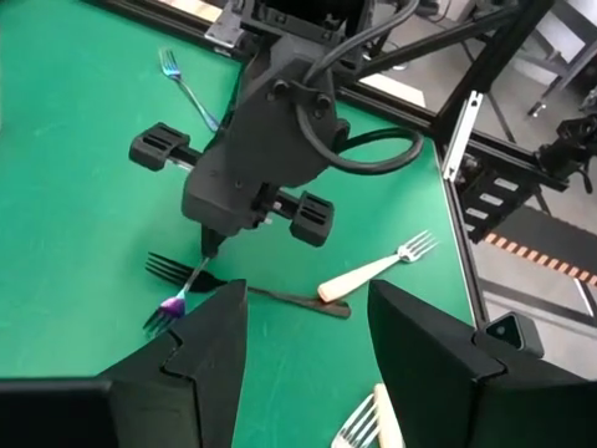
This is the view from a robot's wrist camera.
The gap from the gripper tips to the dark fork located at (169, 269) is around 28.5 cm.
To bring the tool in line with the tan-handled fork located at (418, 247), nudge it right.
Counting only the direction the gripper points, the tan-handled fork located at (418, 247) is ahead of the jaw tips by 37.5 cm.
